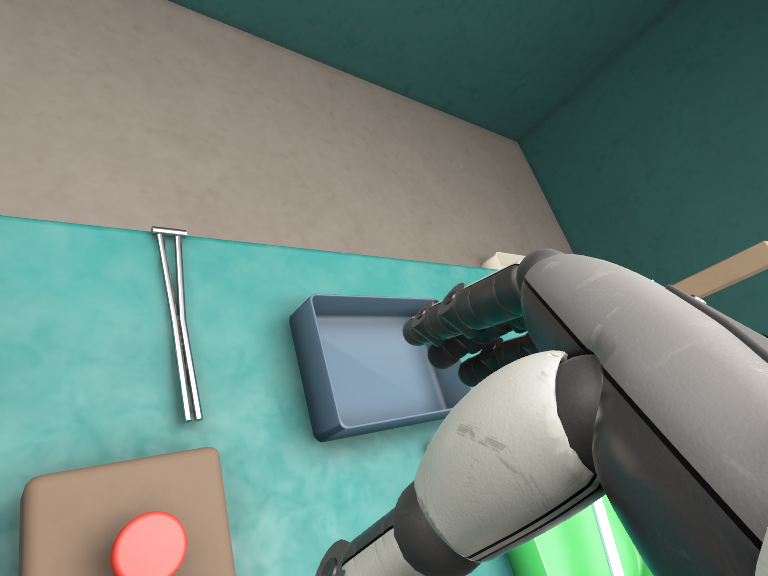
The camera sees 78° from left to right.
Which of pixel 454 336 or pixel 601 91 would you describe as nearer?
pixel 454 336

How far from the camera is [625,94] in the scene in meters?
2.84

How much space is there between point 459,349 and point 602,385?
11.2 cm

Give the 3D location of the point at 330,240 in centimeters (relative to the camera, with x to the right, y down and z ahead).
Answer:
(-20.2, -17.9, 178.3)

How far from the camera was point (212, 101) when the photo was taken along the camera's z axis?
1.77 meters

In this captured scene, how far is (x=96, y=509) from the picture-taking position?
346mm

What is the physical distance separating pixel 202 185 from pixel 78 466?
51.30 inches

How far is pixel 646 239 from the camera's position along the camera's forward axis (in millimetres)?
2709

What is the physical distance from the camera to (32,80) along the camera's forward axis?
1.37 metres

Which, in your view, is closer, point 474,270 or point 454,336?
point 454,336

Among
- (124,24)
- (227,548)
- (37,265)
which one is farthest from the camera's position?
(124,24)

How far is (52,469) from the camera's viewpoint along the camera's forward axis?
0.38 metres

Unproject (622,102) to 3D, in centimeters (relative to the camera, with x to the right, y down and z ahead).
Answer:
(143.8, -111.8, 284.8)

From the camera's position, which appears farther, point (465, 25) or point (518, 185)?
point (518, 185)

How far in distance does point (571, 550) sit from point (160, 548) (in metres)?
0.58

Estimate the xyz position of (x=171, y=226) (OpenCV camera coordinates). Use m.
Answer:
(-0.635, -0.184, 1.411)

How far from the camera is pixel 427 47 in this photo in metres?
2.45

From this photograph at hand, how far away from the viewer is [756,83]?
2344mm

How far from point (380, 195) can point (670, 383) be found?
2095mm

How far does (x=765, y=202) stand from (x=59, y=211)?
2912mm

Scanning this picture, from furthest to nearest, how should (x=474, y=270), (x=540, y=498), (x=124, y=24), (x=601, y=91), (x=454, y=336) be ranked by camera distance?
1. (x=601, y=91)
2. (x=124, y=24)
3. (x=474, y=270)
4. (x=454, y=336)
5. (x=540, y=498)

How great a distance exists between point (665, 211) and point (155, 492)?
9.595 ft

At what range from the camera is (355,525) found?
0.51 m
